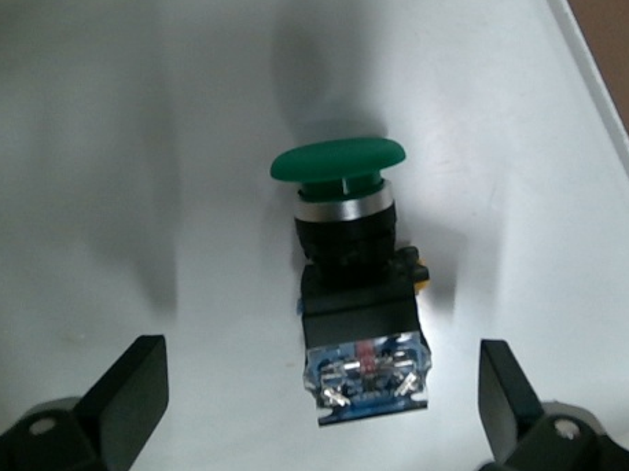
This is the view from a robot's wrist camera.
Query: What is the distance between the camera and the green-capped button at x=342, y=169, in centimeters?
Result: 15.0
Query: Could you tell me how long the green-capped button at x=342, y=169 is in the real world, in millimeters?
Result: 36
